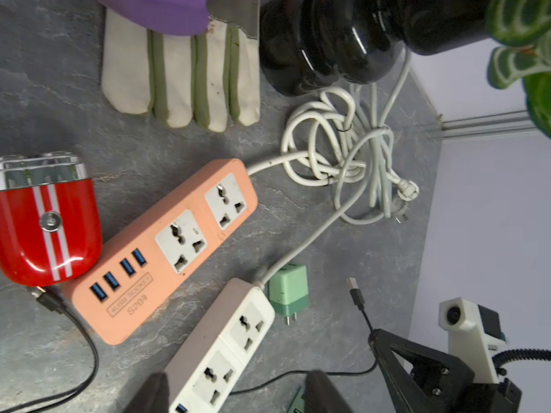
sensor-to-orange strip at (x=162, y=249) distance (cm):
19.6
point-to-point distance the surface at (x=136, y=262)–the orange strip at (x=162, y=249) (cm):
2.0
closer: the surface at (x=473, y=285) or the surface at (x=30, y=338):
surface at (x=30, y=338)
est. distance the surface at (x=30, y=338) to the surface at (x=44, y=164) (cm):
10.5
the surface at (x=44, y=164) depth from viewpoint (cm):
14.3
